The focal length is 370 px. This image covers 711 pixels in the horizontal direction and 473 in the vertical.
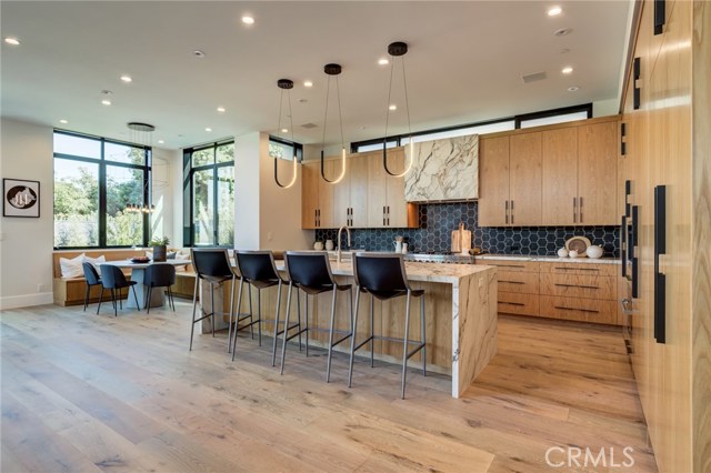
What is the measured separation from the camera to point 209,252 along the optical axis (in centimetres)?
381

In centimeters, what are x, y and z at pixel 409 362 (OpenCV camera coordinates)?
(49, 114, 333)

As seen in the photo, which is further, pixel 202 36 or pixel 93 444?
pixel 202 36

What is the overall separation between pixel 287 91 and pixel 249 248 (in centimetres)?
304

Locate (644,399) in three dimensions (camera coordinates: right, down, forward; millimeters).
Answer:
(1807, 1016, 2295)

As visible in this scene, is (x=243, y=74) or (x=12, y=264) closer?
(x=243, y=74)

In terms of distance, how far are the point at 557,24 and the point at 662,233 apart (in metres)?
2.71

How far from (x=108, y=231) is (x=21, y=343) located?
3.72 metres

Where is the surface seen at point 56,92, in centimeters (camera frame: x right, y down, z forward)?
(-401, -193, 492)

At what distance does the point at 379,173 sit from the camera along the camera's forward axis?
6.75 meters

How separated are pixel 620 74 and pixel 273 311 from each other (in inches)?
192

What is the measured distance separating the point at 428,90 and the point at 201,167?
17.7ft

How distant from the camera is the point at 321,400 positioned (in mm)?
2688

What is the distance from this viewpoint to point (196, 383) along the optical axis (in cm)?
300

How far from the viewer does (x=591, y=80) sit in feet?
14.9

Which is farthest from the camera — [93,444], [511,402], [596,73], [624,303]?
[596,73]

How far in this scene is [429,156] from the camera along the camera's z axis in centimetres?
613

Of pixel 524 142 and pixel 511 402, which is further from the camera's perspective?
pixel 524 142

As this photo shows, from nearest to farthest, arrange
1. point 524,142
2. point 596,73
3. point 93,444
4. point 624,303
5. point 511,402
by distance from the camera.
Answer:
point 93,444 → point 511,402 → point 624,303 → point 596,73 → point 524,142

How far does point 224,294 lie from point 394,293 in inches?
107

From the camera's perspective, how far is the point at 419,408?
101 inches

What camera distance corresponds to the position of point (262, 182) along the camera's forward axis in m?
6.79

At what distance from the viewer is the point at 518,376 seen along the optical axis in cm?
309
